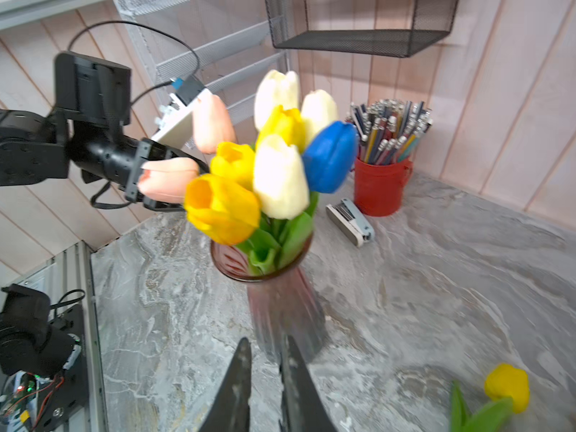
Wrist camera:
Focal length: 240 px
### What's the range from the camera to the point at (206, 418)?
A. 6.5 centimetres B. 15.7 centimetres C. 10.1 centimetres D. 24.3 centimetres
A

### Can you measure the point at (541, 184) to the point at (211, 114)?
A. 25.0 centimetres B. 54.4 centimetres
B

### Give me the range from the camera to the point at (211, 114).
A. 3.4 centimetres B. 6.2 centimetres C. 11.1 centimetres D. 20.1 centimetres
D

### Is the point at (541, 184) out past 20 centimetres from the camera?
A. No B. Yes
B

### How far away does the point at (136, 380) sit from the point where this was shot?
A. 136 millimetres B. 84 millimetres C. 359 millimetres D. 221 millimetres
C

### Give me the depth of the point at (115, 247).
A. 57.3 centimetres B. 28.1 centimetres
A

